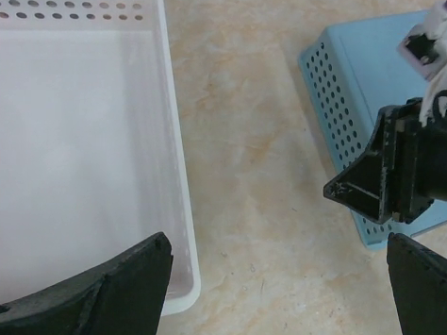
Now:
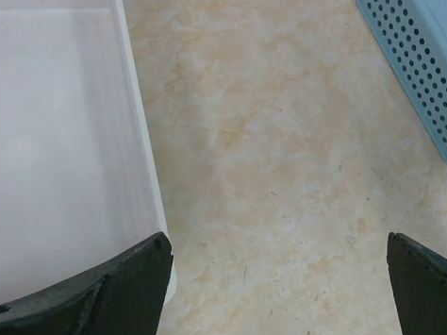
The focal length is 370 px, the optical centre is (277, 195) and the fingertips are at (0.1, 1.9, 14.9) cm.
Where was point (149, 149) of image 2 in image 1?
[182, 161]
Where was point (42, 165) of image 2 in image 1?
[82, 171]
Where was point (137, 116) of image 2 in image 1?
[172, 129]
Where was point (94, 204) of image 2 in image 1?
[127, 210]
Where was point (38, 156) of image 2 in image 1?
[78, 162]
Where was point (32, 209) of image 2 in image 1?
[70, 213]
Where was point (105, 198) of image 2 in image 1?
[137, 206]
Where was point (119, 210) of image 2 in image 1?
[149, 218]
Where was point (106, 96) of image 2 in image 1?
[144, 110]
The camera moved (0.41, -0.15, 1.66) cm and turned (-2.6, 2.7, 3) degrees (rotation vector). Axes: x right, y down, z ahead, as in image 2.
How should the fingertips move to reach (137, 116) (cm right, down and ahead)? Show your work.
Same point in image 1: (172, 129)
Lens distortion: small, but there's too little parallax to triangulate reliably
Estimated depth ≈ 27.5 cm
Right of the camera = (x − centre x) × depth / focal length = (137 − 277) × 27.5 / 370 = -10.4 cm
Down from the camera = (y − centre y) × depth / focal length = (116 − 195) × 27.5 / 370 = -5.9 cm
Offset = (right, down, depth) − fingertips = (-10.4, -5.9, 27.5) − (0.1, 1.9, 14.9) = (-10.5, -7.8, 12.6) cm
Would closing now pinch that exact spot? no
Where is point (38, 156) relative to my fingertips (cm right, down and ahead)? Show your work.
Same point in image 1: (78, 162)
Lens distortion: small, but there's too little parallax to triangulate reliably
Estimated depth ≈ 31.3 cm
Right of the camera ≈ -20.5 cm
Down from the camera ≈ -3.4 cm
Offset = (right, down, depth) − fingertips = (-20.5, -3.4, 31.3) − (0.1, 1.9, 14.9) = (-20.6, -5.3, 16.4) cm
Would closing now pinch that exact spot? no
